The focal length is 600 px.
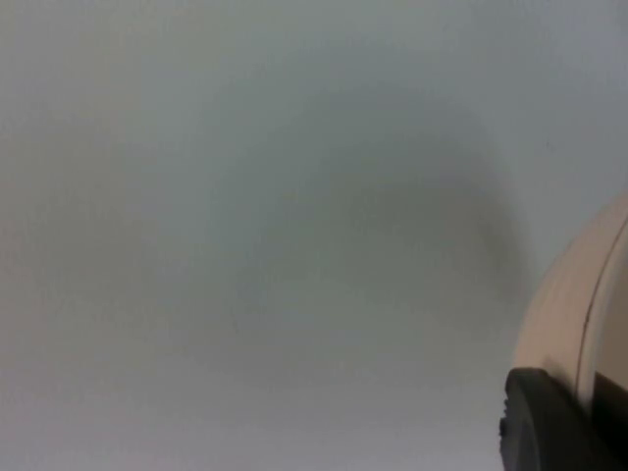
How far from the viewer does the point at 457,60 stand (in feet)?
1.01

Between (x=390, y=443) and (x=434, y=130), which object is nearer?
(x=390, y=443)

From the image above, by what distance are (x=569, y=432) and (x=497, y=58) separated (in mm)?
260

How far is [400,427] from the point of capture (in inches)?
10.79

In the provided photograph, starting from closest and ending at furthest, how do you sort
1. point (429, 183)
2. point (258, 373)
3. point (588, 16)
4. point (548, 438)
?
1. point (548, 438)
2. point (258, 373)
3. point (429, 183)
4. point (588, 16)

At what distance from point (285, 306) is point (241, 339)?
24 millimetres

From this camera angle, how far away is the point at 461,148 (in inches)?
11.87

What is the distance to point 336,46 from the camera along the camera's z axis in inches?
11.82

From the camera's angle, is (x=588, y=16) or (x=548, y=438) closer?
(x=548, y=438)

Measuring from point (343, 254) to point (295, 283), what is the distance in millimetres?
26

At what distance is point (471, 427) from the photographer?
0.28m

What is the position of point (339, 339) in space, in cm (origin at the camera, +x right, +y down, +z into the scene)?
(1.0, 4.3, 27.6)

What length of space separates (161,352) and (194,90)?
0.12m

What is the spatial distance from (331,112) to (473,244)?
0.10 metres

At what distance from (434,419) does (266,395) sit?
3.06 inches

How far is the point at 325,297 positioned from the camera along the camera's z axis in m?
0.28

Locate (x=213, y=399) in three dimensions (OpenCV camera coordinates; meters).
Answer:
(-0.046, 0.067, 0.263)

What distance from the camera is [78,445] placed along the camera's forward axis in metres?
0.25

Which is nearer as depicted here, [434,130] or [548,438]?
[548,438]

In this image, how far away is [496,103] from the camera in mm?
309

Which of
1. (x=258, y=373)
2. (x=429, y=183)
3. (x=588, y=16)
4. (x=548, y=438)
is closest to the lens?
(x=548, y=438)

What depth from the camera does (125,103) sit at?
0.28 metres

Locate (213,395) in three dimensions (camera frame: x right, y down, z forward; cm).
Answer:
(-4.6, 6.5, 26.4)
